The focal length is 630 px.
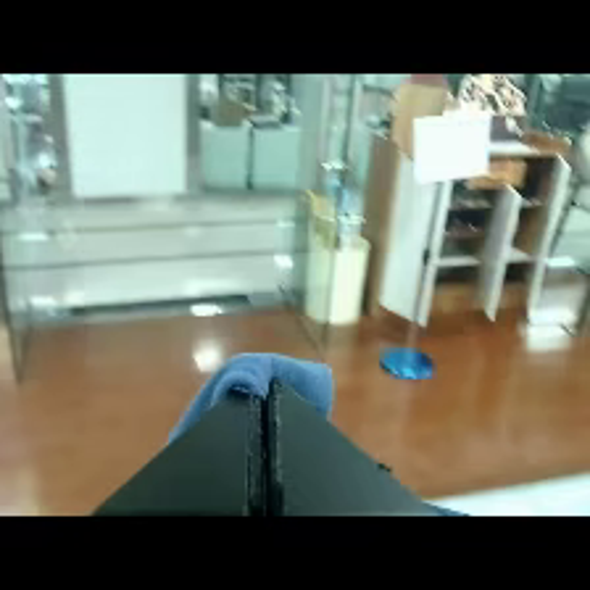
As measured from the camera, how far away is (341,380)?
90.47 inches
